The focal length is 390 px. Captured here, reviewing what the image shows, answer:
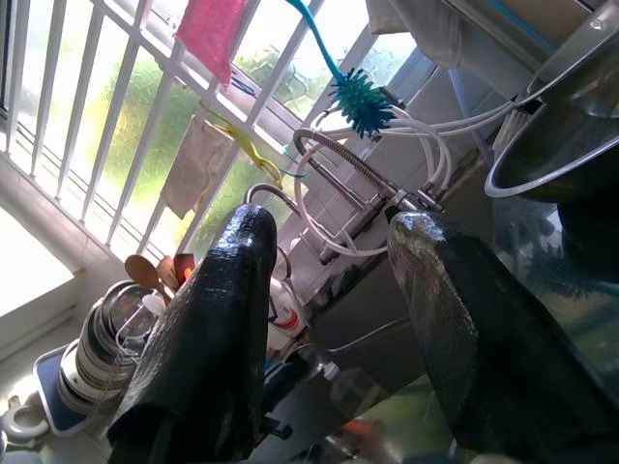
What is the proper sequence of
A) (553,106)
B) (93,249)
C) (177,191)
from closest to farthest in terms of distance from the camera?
1. (553,106)
2. (177,191)
3. (93,249)

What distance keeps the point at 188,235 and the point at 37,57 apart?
1.920 ft

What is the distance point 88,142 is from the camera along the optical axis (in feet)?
3.28

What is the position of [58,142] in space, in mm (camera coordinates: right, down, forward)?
(-686, -228, 1041)

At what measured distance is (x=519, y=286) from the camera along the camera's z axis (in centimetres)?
6.3

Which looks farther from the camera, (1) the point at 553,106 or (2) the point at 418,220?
(1) the point at 553,106

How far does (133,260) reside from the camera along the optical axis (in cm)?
82.9

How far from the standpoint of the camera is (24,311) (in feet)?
3.45

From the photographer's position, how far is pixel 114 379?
0.94 m

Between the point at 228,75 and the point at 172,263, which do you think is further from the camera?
the point at 172,263

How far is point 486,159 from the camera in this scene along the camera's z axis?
0.50m

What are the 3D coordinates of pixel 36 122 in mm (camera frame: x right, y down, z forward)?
(-736, -280, 1026)

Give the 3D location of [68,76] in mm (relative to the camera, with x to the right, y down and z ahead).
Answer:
(-590, -366, 931)

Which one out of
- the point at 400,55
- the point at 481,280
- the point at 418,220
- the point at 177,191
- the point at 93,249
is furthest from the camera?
the point at 93,249

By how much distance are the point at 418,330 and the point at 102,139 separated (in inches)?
41.45

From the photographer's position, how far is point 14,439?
3.242ft

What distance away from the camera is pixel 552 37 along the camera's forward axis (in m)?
0.28

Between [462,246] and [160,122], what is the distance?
3.024 feet

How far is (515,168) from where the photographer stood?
24.7cm

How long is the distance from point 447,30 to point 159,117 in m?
0.67

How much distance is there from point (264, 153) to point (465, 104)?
15.18 inches

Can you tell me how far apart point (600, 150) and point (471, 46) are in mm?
317

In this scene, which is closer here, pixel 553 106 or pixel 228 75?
pixel 553 106
